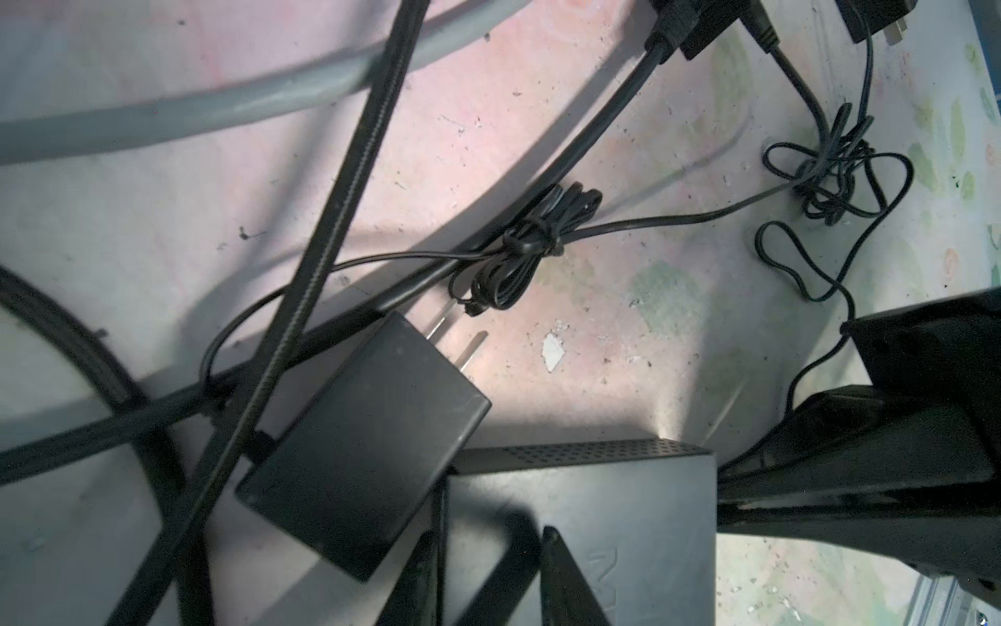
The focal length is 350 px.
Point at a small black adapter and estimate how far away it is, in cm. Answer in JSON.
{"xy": [356, 464], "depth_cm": 8.3}
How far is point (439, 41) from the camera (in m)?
0.118
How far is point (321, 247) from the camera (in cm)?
7.6
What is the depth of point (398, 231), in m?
0.111
